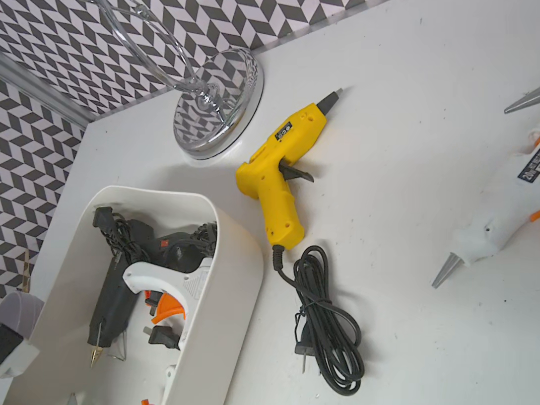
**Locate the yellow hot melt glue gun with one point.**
column 275, row 185

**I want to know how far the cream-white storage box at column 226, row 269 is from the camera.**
10.3 inches

